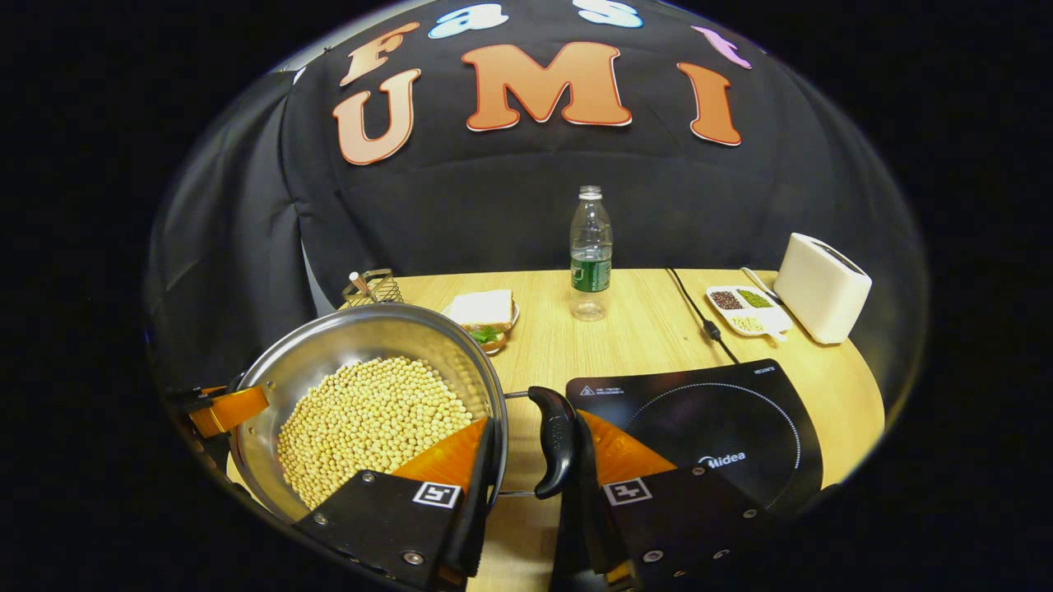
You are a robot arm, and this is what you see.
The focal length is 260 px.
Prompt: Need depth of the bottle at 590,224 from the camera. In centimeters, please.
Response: 34.4

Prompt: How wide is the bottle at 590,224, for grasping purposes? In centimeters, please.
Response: 6.2

